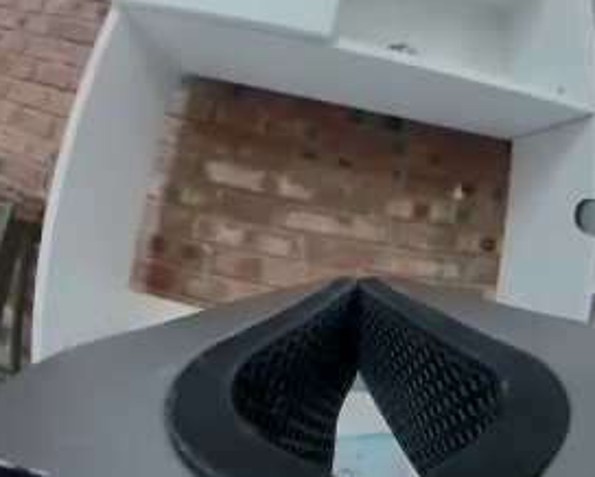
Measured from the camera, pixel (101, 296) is 54.1 centimetres away.
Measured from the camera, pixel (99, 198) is 46.2 centimetres away.
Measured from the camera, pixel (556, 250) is 44.2 centimetres away.
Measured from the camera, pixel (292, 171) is 66.5 centimetres away.
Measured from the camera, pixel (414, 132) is 65.0 centimetres away.
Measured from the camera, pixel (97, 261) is 50.3 centimetres away.
